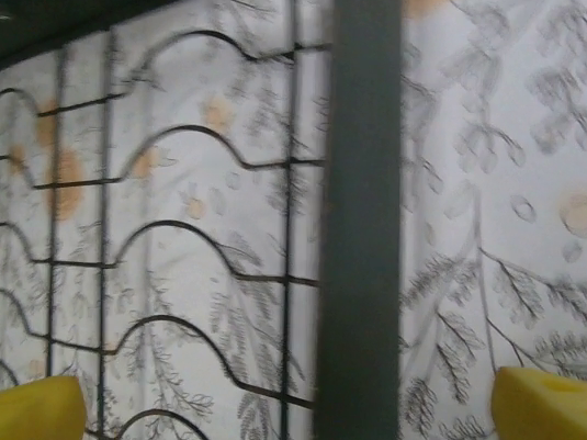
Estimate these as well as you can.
depth from camera for the dark rack bar at (360, 237)
Give it in centimetres. Return JSON.
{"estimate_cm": 14.4}
Who is nearer to the camera, pixel (7, 64) or pixel (404, 220)? Return JSON.
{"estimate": "pixel (404, 220)"}
Depth-wise, which is further back, pixel (543, 318) or pixel (239, 196)? Return JSON.
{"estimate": "pixel (239, 196)"}
